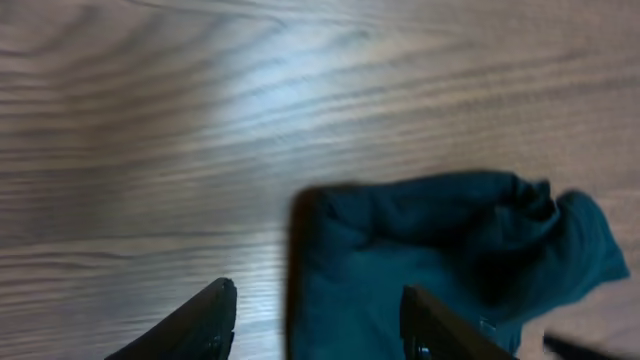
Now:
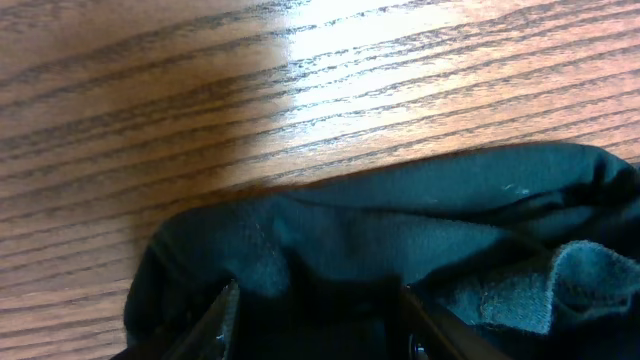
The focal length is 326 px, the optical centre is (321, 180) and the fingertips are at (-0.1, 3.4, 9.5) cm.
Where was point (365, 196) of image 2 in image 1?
[405, 191]
